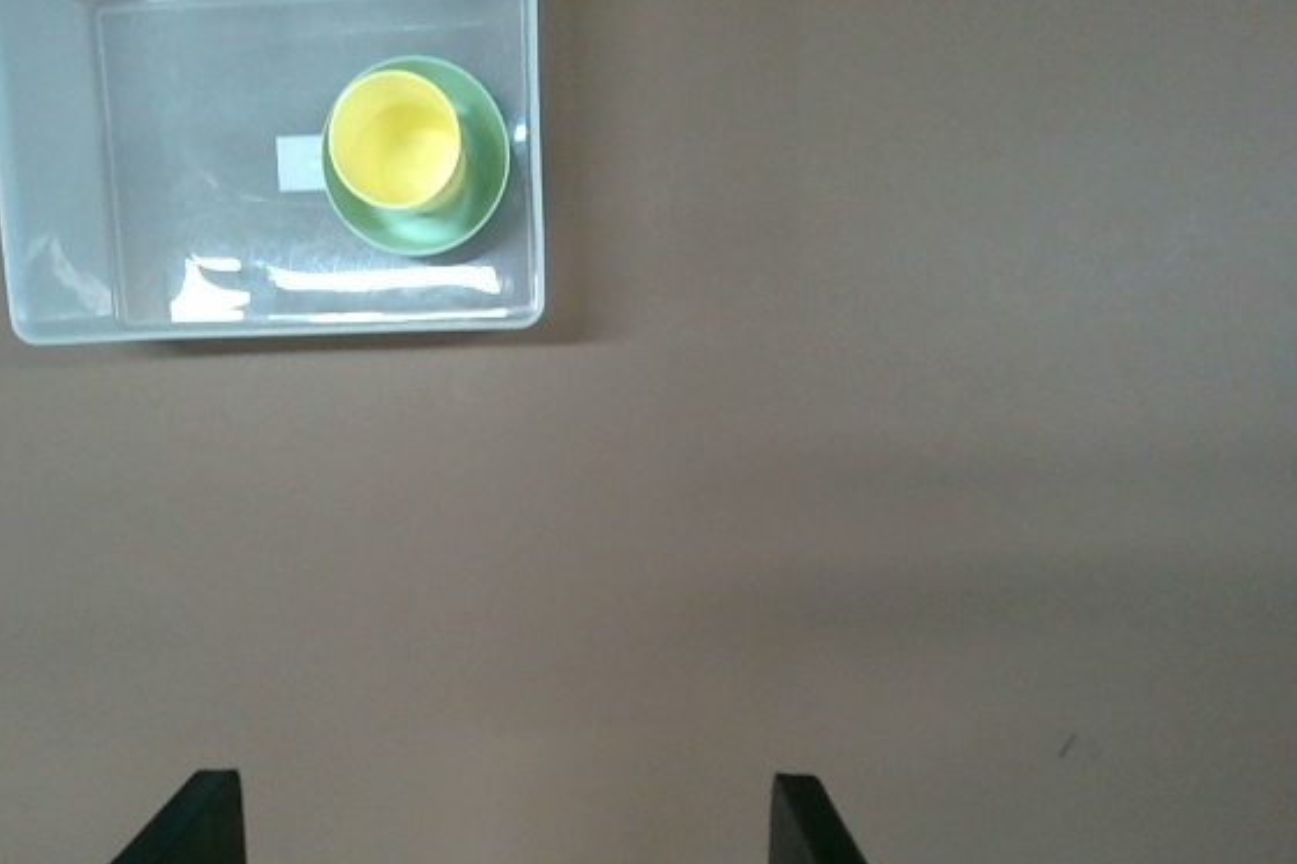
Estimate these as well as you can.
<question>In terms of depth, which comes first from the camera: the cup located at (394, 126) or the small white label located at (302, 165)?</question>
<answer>cup</answer>
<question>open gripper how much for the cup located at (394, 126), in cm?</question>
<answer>7.6</answer>
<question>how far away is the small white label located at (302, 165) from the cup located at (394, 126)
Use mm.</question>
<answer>122</answer>
